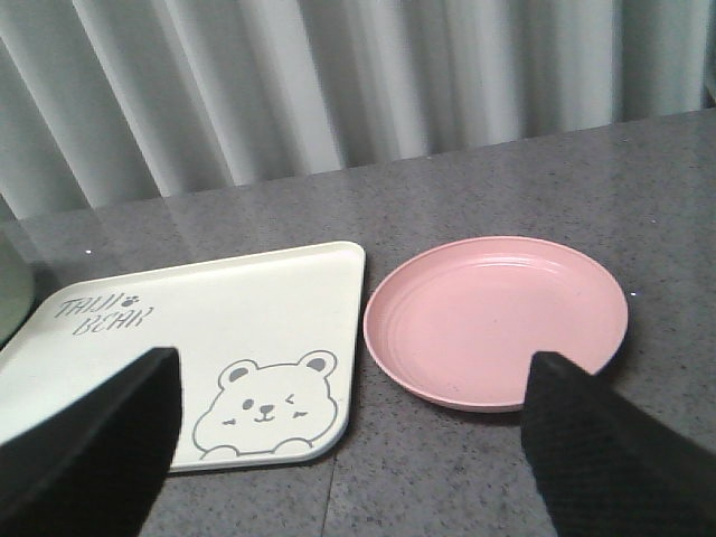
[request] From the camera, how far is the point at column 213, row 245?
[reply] 681 millimeters.
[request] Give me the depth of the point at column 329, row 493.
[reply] 360 millimeters.
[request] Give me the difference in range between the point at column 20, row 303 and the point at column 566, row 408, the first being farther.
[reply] 492 millimeters.
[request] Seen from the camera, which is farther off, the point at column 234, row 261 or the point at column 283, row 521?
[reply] The point at column 234, row 261.
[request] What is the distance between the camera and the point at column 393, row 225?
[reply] 625 millimeters.
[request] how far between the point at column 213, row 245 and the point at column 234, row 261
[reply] 86 millimeters.
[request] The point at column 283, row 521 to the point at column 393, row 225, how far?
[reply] 349 millimeters.
